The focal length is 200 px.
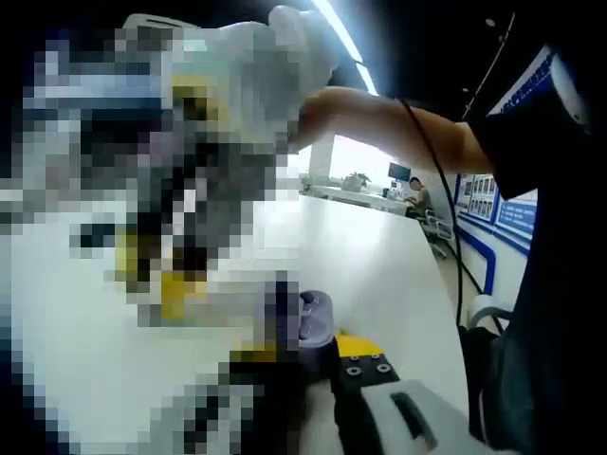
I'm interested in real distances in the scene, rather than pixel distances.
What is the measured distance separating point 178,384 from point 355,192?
2.531 metres

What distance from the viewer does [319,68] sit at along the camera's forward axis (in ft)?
0.216

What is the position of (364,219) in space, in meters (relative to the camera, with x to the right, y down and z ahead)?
(0.162, -0.051, 0.574)

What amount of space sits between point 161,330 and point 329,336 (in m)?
0.113

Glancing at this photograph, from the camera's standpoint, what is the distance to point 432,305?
0.174 metres

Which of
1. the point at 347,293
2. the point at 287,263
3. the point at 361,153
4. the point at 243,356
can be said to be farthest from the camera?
the point at 361,153

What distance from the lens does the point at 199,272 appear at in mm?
116

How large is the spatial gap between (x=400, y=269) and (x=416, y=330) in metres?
0.131

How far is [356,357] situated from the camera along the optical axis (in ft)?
0.248

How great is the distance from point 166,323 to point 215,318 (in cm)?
3.9

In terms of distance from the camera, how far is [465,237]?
2.344 m

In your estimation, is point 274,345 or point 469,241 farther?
point 469,241

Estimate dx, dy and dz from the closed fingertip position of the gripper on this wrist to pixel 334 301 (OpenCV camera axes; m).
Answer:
(0.025, 0.008, 0.048)

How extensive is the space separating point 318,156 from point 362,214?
155.04 inches

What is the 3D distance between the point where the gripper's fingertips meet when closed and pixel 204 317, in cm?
7.6

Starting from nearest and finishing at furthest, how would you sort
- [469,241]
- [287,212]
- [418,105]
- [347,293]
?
[347,293], [287,212], [469,241], [418,105]

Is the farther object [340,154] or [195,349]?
[340,154]

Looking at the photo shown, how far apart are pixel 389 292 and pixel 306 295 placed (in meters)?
0.118

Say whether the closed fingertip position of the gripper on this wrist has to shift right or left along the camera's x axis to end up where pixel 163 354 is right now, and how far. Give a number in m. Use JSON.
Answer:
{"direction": "left", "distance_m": 0.086}

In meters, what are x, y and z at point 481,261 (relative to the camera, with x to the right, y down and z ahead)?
(2.054, 0.292, 1.727)

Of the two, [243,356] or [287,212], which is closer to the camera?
[243,356]

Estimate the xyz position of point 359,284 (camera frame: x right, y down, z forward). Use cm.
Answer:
(5.4, 5.2, 20.8)

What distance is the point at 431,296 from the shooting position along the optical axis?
193mm

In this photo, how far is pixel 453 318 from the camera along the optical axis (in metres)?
0.150

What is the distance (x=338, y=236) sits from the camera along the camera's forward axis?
372 mm

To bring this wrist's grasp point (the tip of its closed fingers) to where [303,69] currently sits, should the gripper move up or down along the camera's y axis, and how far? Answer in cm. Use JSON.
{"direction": "up", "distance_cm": 12.1}

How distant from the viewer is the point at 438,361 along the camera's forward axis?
10.2 centimetres
